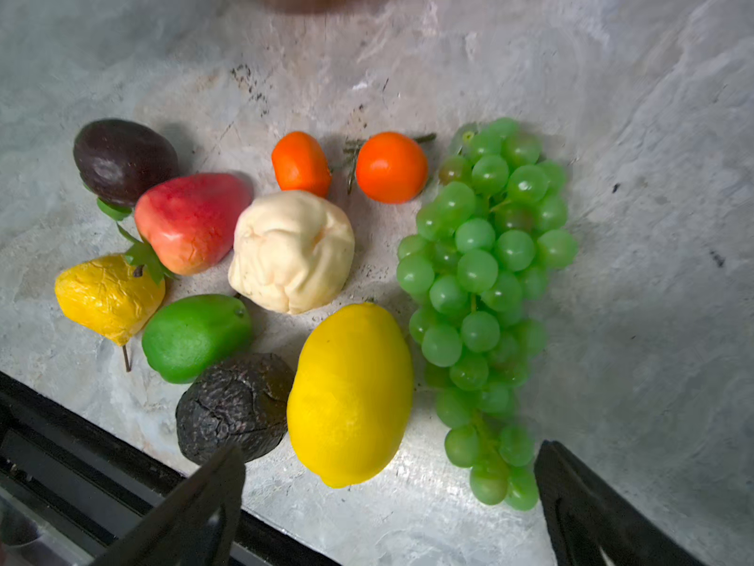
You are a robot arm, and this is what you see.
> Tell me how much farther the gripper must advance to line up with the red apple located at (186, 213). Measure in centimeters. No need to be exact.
13 centimeters
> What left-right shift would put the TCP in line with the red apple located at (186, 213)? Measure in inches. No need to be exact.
left: 5 inches
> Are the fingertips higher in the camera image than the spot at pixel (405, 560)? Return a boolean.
true
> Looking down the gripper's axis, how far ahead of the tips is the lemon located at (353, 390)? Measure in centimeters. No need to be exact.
5 centimeters
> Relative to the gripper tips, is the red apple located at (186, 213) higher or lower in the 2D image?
higher
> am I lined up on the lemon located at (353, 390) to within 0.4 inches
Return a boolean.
false
